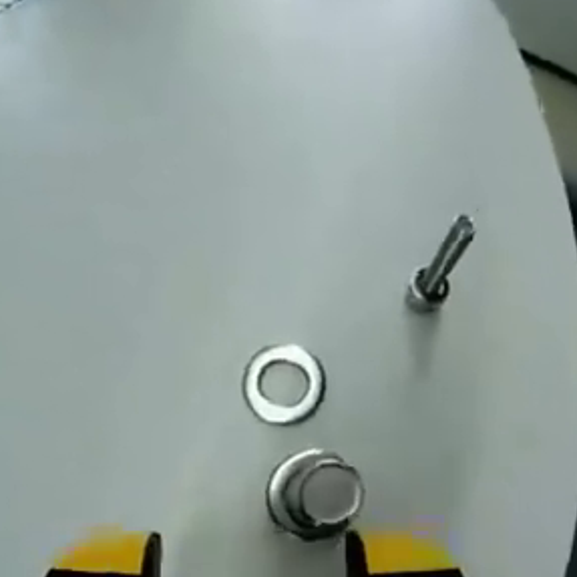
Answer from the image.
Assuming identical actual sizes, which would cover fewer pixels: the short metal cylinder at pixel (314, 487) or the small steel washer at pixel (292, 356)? the small steel washer
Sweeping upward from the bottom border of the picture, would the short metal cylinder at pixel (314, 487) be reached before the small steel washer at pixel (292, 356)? yes
